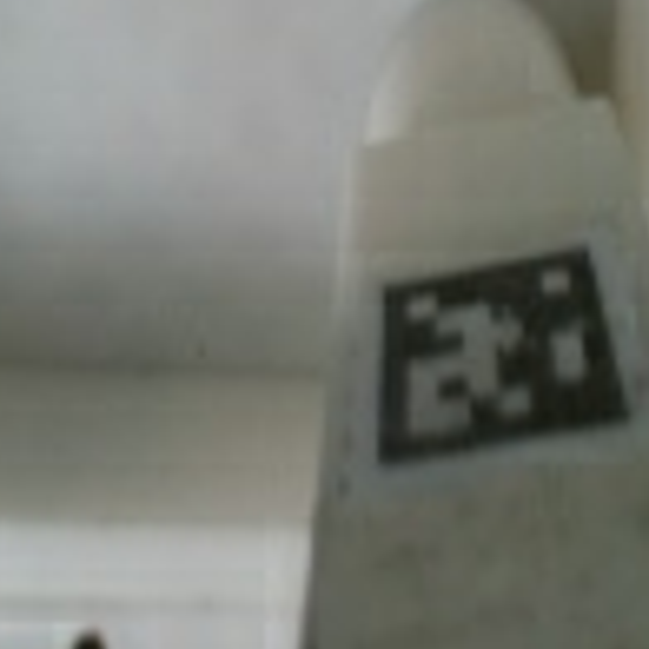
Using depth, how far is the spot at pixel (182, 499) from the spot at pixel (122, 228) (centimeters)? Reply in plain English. The actual distance between the spot at pixel (182, 499) and the spot at pixel (122, 228) is close to 2.8 cm.
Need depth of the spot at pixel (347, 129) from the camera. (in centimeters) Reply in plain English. The camera is separated from the spot at pixel (347, 129) by 15.1 cm.
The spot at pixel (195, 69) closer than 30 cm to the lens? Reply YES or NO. YES
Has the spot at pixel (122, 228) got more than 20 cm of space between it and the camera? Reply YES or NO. NO
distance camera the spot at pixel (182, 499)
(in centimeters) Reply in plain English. From the viewpoint of this photo, the spot at pixel (182, 499) is 14.2 cm away.
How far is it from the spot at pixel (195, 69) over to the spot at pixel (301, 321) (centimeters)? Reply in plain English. The Euclidean distance from the spot at pixel (195, 69) to the spot at pixel (301, 321) measures 2.6 cm.
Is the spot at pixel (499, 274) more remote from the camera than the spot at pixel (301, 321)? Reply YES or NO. NO
